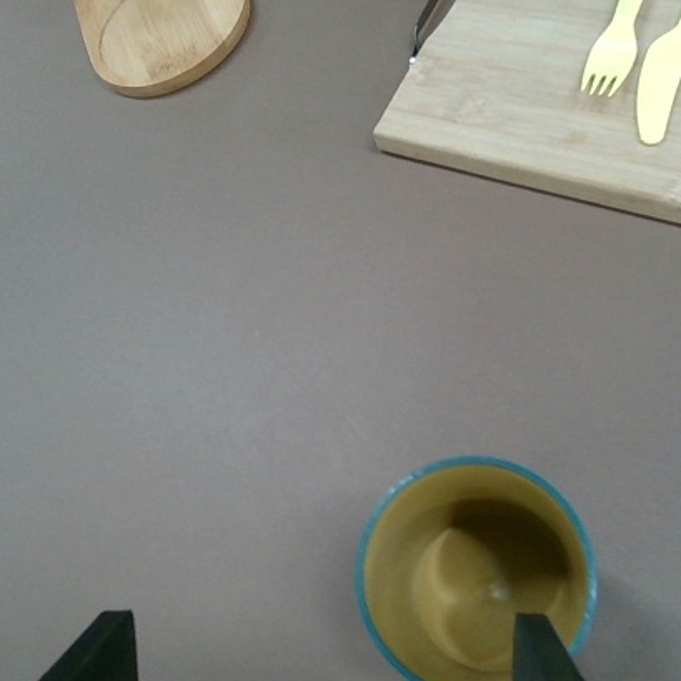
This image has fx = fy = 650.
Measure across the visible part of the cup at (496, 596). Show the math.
Actual size ≈ 8.1 cm
Endpoints: (364, 531), (583, 640)
Size in the image = √((583 - 364)² + (640 - 531)²) = 245 px
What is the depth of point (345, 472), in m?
0.35
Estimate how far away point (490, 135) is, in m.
0.38
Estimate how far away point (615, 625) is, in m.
0.29
